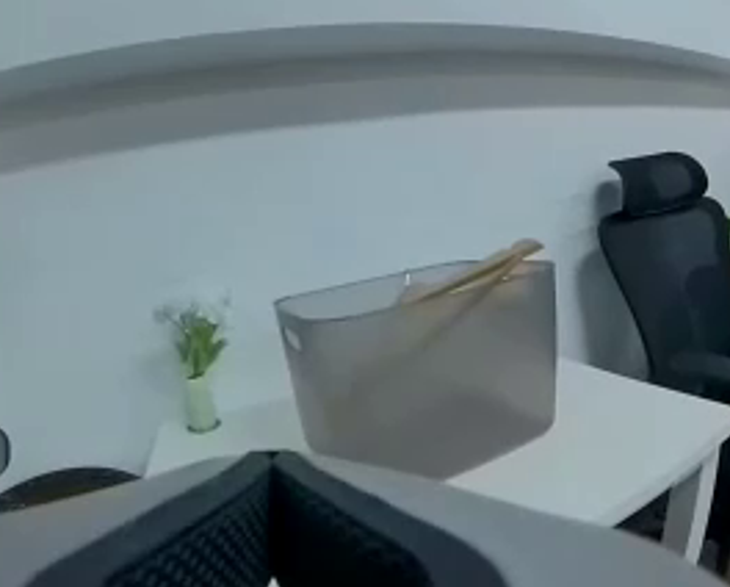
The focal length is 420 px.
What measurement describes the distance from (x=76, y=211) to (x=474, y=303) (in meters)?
0.778

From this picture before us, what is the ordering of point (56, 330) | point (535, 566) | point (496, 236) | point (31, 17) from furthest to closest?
point (496, 236), point (56, 330), point (31, 17), point (535, 566)

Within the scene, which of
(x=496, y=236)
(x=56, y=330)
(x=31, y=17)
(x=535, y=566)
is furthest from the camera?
(x=496, y=236)

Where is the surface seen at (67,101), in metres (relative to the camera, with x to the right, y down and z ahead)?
(-0.631, -0.418, 0.695)

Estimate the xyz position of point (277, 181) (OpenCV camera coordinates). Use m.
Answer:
(-0.187, -0.247, 0.880)

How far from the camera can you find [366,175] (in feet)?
3.143

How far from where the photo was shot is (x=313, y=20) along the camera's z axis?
0.723m

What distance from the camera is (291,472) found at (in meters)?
0.099

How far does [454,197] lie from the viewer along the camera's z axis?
1.049 meters

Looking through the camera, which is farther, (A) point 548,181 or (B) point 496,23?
(A) point 548,181

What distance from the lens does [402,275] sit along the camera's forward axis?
2.436 feet

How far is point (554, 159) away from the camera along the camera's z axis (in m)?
1.179

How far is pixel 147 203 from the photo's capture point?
0.778 m

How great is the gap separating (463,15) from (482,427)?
863 millimetres

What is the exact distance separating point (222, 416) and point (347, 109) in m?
0.748

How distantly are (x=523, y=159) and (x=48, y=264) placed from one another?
4.023 ft

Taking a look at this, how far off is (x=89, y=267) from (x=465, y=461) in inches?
30.40

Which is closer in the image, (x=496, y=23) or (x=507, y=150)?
(x=496, y=23)

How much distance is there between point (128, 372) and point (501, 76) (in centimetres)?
123.6

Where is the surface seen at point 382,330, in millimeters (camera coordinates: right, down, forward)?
(20, 41, 467)

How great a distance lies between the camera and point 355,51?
0.896m

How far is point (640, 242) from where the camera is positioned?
1.107 meters

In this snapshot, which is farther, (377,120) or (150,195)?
(377,120)
